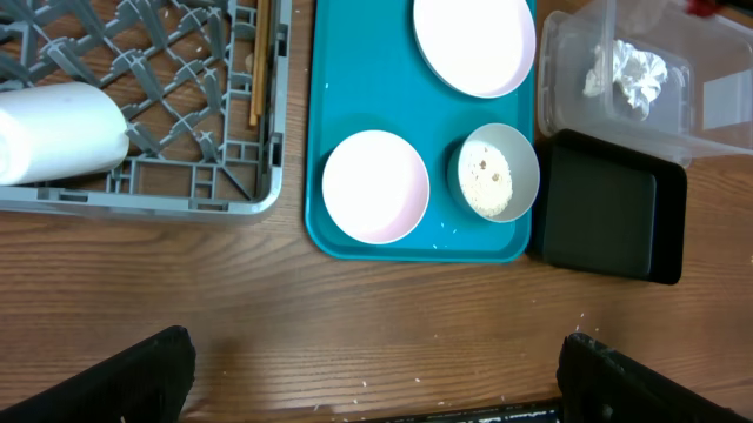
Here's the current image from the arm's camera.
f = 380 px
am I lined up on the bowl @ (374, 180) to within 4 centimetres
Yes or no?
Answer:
no
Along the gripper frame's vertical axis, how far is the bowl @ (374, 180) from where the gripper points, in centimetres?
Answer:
8.6 centimetres down.
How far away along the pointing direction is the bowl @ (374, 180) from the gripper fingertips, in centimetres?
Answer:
Approximately 33.3 centimetres.
